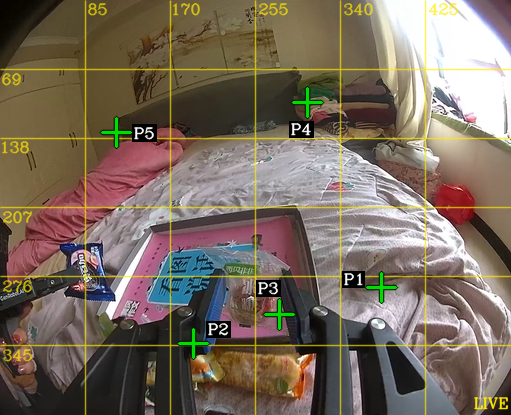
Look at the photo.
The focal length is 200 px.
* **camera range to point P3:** 4.8 inches
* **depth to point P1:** 8.3 inches
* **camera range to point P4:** 56.0 inches
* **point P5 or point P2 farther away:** Point P5
